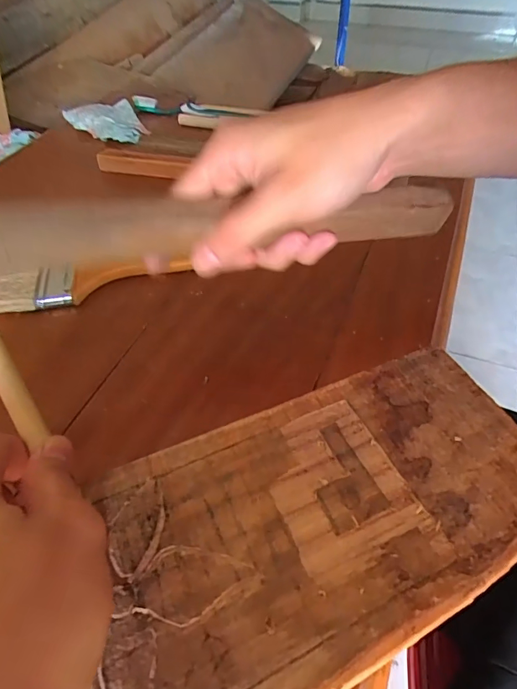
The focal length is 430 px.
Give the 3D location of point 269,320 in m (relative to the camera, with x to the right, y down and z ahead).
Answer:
(0.008, -0.018, 0.324)

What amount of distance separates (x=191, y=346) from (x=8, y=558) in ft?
0.676

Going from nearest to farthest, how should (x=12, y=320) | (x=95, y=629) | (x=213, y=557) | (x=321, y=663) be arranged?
(x=95, y=629)
(x=321, y=663)
(x=213, y=557)
(x=12, y=320)

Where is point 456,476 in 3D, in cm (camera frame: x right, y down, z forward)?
(9.4, 6.3, 20.5)

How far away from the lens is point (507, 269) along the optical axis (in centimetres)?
138.1

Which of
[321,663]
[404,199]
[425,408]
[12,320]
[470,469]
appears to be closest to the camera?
[321,663]

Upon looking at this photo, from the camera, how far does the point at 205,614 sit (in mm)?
171

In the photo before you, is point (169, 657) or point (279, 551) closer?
point (169, 657)

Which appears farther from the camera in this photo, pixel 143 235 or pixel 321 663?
pixel 143 235

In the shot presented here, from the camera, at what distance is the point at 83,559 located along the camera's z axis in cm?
12.8

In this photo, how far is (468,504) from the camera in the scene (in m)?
0.197

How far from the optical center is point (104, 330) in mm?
330

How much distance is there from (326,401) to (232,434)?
54 millimetres

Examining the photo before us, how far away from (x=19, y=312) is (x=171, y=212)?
0.177m

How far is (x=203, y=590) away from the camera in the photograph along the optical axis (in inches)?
6.93

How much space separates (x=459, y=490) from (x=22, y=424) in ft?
0.671

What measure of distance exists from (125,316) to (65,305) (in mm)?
48

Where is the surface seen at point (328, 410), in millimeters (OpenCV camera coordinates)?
(38, 35, 231)

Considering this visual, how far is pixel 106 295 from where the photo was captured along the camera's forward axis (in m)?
0.346

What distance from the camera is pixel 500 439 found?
217 mm

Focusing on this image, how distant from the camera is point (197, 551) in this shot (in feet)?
0.609

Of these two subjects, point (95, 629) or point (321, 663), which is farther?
point (321, 663)

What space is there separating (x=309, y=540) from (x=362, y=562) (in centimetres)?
2.3
